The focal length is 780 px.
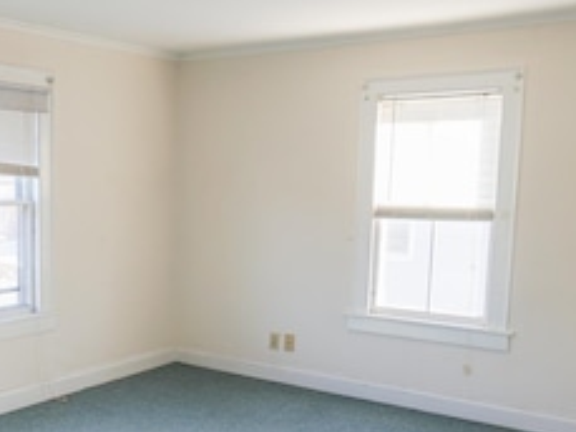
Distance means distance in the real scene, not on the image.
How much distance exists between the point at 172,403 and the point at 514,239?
221 cm

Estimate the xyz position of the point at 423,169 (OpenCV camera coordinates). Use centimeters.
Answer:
(77, -27, 510)

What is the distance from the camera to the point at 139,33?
493 cm

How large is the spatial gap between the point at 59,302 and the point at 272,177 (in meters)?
1.70

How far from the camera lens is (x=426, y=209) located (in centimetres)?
508

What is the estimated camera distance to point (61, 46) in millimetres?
4782

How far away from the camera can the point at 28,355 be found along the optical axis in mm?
4626

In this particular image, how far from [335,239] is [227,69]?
4.73 feet

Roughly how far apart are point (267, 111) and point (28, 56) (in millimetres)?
1710

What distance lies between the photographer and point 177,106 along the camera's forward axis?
586 cm

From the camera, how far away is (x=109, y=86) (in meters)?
5.19

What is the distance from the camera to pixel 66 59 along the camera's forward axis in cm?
482

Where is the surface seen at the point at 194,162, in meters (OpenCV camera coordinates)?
(-0.70, -0.39, 5.82)

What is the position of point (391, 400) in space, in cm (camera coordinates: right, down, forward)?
(61, 118, 517)

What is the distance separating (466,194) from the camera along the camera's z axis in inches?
196

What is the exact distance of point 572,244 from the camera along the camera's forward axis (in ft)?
15.5

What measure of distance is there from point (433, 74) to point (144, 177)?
199 centimetres

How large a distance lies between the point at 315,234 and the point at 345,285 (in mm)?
387
